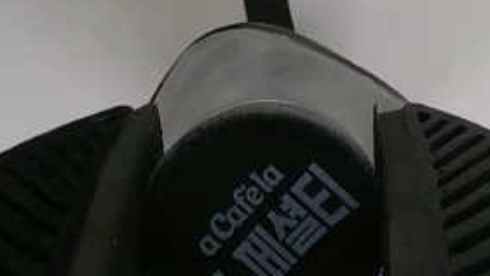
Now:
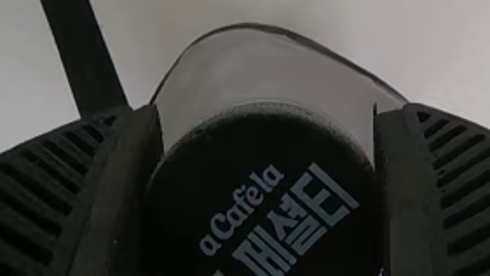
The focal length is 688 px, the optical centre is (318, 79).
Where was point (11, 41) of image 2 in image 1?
out of view
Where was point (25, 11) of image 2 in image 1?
out of view
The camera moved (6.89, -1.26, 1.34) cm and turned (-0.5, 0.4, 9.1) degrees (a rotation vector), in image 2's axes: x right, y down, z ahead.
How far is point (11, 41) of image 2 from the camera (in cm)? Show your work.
Same point in image 1: out of view, so can't triangulate
Estimated depth ≈ 28.1 cm
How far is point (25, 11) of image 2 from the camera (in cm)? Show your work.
Same point in image 1: out of view, so can't triangulate
Estimated depth ≈ 28.2 cm
